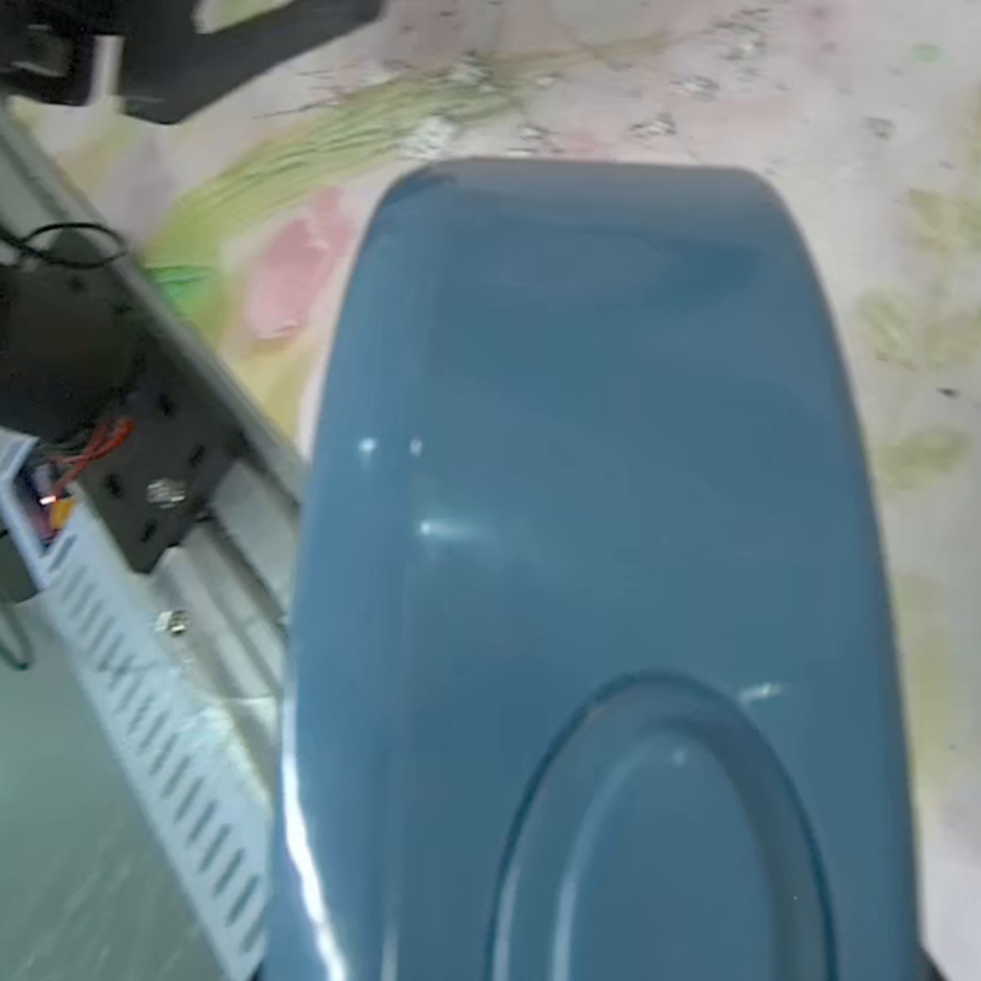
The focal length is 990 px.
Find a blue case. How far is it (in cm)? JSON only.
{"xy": [598, 974], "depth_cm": 5.9}
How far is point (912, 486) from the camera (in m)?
0.266
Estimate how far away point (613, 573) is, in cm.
6.6
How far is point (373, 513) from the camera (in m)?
0.067
